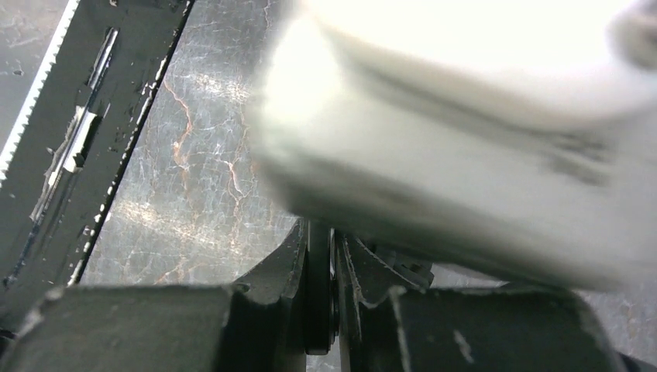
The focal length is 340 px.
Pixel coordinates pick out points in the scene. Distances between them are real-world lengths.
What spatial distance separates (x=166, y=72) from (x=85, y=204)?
0.173 m

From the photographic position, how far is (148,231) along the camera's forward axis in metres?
0.369

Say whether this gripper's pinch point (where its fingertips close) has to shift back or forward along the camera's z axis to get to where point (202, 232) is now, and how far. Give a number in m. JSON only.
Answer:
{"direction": "forward", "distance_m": 0.221}

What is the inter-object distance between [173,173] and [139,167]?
39 millimetres

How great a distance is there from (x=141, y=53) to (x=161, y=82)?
40mm

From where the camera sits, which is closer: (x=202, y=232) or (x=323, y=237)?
(x=323, y=237)

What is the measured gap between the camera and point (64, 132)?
0.370 m

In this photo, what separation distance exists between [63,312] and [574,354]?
0.048m

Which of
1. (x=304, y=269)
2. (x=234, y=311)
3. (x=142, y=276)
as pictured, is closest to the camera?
(x=234, y=311)

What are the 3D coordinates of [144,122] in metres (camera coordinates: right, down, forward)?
(-0.206, -0.073, 0.376)

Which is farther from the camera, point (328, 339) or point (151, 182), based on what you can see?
point (151, 182)

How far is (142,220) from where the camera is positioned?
37.0 centimetres

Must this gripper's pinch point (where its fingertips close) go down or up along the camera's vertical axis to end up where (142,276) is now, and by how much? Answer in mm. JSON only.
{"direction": "down", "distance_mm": 81}

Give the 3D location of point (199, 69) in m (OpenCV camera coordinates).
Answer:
(-0.145, -0.134, 0.380)

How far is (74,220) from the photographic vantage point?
36.8cm

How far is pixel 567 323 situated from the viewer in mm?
32

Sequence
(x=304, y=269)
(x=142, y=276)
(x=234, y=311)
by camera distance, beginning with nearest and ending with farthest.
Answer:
(x=234, y=311) < (x=304, y=269) < (x=142, y=276)

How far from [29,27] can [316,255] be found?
472 mm

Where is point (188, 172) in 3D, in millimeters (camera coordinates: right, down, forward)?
(-154, -16, 373)

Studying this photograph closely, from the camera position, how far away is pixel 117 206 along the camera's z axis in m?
0.370

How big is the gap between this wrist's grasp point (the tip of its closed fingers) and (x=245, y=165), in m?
0.245

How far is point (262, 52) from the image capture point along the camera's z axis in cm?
38.2

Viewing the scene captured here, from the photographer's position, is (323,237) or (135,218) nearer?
(323,237)

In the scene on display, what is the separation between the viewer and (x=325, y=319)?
106 mm

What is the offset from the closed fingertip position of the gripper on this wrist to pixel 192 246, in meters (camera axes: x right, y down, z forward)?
(-0.147, 0.049, 0.220)

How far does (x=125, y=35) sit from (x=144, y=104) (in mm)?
83

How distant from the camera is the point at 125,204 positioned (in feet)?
1.215
